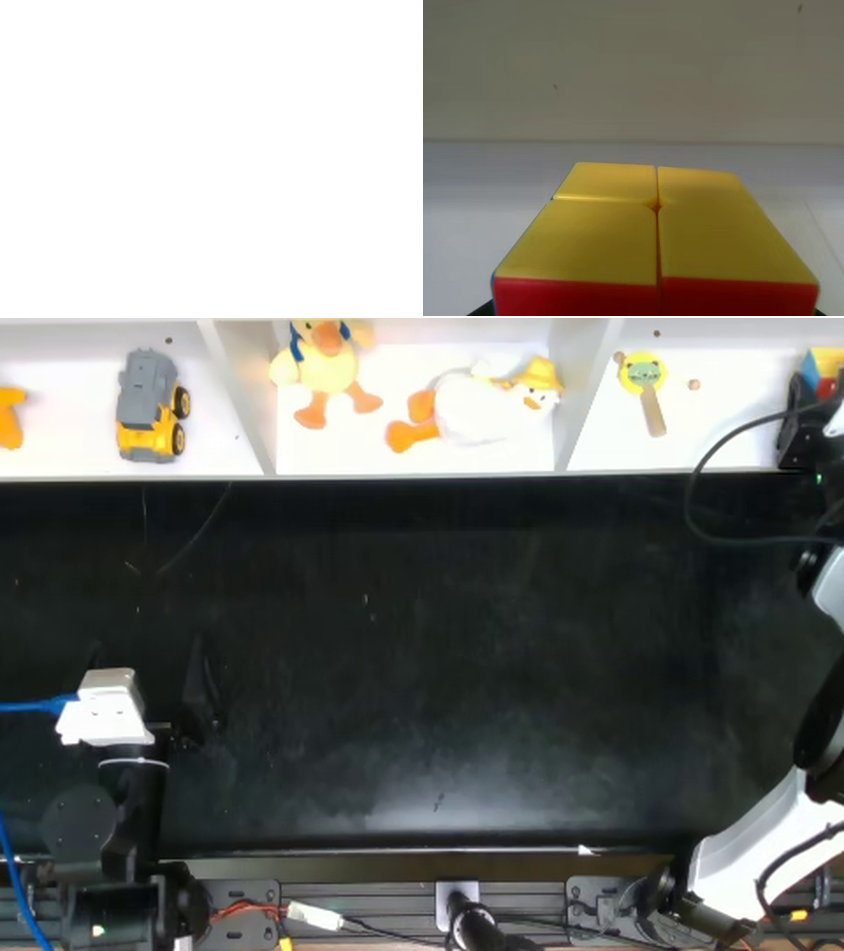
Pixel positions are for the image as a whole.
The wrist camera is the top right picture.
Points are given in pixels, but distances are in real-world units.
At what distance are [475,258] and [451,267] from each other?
1.1 centimetres

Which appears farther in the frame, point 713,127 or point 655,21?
point 713,127

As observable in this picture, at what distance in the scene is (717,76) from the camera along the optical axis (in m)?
0.20

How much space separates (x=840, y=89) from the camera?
0.21 metres

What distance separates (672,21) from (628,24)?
0.089 ft

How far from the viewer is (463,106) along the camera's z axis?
0.683 feet

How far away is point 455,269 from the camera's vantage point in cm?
15.0

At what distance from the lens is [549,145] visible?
229 mm

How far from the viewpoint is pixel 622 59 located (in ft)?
0.62

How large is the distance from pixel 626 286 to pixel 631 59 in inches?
6.41

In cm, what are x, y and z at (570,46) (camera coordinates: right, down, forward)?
(-3.9, -7.1, 18.5)

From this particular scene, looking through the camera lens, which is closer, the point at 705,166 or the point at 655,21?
the point at 655,21

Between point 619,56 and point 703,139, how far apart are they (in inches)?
3.67

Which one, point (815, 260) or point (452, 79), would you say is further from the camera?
point (452, 79)

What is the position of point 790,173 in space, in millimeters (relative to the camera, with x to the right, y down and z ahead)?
(122, 12, 215)

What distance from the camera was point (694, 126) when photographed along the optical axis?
22.2cm

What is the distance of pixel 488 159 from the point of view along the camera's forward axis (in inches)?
8.55
